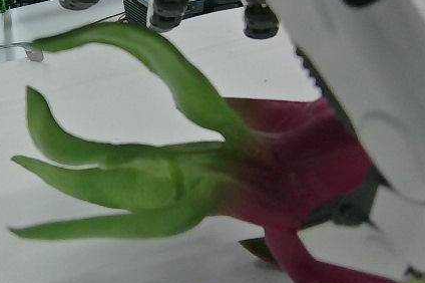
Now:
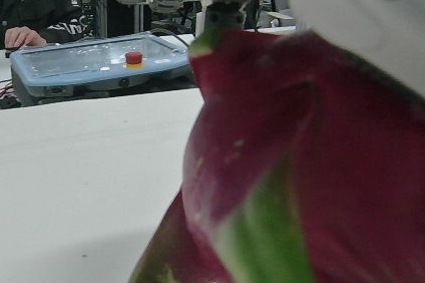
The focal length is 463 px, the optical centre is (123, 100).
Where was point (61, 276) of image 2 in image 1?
hidden
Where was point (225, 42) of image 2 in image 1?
moved
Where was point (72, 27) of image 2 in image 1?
out of view
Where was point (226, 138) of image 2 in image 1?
on the gripper
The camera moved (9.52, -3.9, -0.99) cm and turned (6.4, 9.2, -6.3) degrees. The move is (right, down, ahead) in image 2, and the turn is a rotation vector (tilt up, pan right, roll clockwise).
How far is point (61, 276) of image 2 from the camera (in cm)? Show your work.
In image 1: hidden, so can't triangulate
Depth ≈ 32.9 cm
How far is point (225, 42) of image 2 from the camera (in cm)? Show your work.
In image 1: it moved, so can't triangulate
Depth ≈ 13.4 cm
